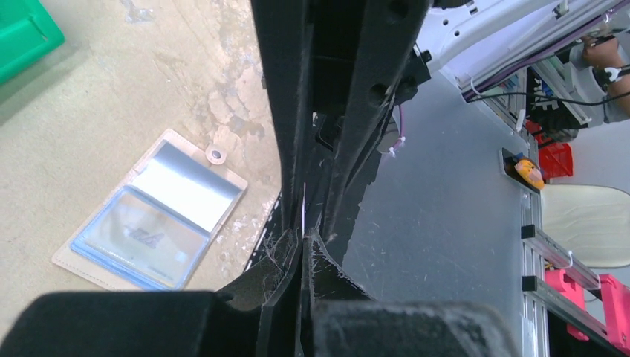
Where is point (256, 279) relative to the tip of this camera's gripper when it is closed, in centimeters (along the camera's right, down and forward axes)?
(-0.9, 0.1, -6.3)

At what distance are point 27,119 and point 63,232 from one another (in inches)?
4.24

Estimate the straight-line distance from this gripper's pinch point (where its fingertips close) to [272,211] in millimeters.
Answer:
241

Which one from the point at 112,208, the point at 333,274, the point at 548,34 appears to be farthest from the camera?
the point at 548,34

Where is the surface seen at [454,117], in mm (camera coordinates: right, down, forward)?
(288, -138, 680)

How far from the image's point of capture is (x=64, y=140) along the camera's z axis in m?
0.292

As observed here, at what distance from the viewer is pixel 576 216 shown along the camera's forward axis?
137.8 centimetres

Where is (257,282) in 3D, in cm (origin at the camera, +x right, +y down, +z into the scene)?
(-1.6, 2.6, 8.2)

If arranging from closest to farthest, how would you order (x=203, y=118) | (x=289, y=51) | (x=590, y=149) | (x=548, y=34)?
1. (x=289, y=51)
2. (x=203, y=118)
3. (x=548, y=34)
4. (x=590, y=149)

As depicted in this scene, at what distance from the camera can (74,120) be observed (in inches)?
11.85

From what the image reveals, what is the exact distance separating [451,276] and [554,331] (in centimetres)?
38.2

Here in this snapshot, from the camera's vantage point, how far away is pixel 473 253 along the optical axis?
56.7 cm

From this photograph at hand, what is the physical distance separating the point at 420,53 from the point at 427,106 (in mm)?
276

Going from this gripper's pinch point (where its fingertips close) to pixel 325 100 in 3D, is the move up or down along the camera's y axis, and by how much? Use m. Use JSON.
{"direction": "up", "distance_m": 0.064}

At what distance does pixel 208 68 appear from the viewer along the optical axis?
397mm

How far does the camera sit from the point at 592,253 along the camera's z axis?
1268 millimetres

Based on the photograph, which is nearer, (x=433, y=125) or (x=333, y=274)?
(x=333, y=274)

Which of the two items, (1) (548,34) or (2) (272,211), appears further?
(1) (548,34)

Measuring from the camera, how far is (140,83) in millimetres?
345

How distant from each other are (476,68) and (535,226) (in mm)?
368

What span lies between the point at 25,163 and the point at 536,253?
2.798ft

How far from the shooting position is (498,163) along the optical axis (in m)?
0.721

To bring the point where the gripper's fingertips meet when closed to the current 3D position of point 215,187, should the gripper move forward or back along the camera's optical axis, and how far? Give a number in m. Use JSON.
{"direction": "forward", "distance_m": 0.202}

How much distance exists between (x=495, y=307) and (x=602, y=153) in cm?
323.2

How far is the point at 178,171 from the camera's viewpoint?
337 millimetres

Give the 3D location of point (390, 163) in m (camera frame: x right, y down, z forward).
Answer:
(0.115, -0.030, 0.519)

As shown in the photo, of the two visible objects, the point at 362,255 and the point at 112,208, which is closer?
the point at 112,208
